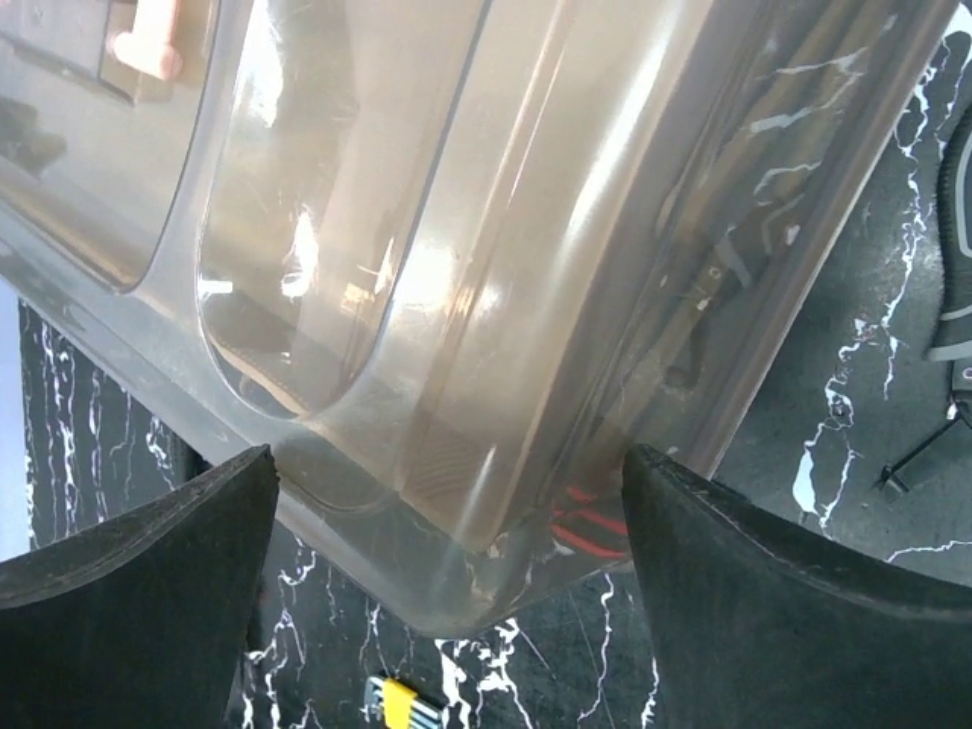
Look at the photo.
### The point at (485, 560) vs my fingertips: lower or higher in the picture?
lower

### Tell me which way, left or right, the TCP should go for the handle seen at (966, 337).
right

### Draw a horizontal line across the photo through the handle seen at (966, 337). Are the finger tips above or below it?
below

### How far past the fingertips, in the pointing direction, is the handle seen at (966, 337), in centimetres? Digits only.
8.0

